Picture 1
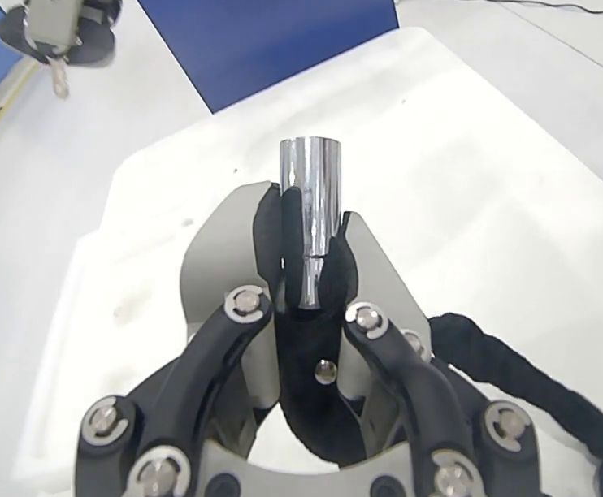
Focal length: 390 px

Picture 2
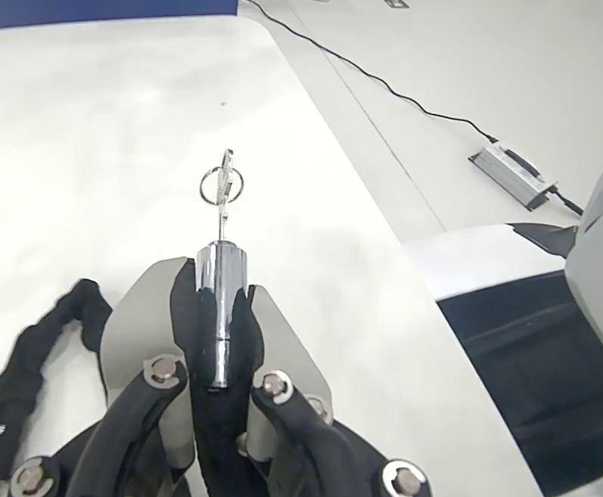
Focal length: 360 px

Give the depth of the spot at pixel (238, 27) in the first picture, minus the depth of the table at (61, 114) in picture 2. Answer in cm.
31.7 cm

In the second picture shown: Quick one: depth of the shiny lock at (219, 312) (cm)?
~11.2 cm

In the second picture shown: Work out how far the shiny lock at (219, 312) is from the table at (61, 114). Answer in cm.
~34.4 cm

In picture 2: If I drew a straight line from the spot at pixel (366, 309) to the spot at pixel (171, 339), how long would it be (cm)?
~20.3 cm

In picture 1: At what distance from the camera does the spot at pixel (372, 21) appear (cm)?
~66.0 cm

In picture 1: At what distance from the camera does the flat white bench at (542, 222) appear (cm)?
~33.5 cm

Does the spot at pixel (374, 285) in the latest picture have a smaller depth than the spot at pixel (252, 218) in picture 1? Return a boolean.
false

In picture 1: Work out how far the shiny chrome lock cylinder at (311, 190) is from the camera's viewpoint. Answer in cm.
~12.4 cm

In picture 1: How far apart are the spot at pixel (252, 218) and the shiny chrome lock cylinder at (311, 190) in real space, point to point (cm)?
~2.4 cm

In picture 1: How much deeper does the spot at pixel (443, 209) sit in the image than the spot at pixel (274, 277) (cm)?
~26.9 cm

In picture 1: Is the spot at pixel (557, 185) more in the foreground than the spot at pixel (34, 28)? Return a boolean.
false

